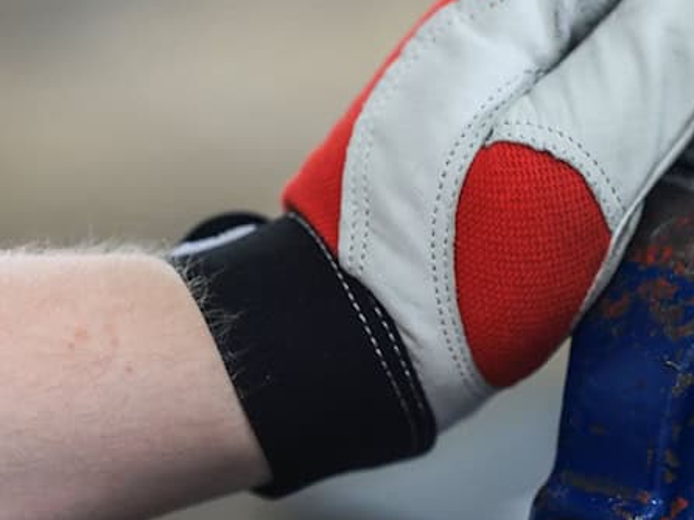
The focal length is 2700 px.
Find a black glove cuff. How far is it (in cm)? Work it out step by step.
Position in the image: (305, 351)
Endpoints: (215, 220), (380, 463)
Size in pixels = √((380 - 215)² + (463 - 220)²) = 294 px
Real size ≈ 8.3 cm
Depth = focal length × real size / size in pixels = 2700 × 8.3 / 294 = 76.2 cm
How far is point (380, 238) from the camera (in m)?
0.752
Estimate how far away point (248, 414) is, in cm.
76.9
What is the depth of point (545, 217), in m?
0.732
